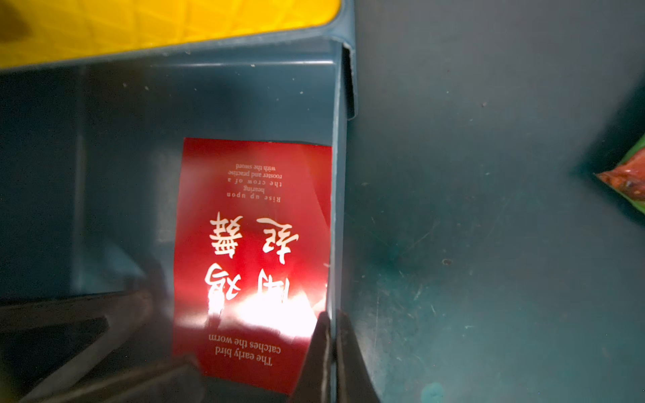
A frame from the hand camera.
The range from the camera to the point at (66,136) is 15.1 cm.
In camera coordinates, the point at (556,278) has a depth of 12.6 cm.
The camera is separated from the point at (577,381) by 12.4 cm.
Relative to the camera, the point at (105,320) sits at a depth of 12.8 cm.
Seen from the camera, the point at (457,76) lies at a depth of 13.5 cm.
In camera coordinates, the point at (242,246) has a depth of 13.4 cm.
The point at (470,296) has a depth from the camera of 13.2 cm.
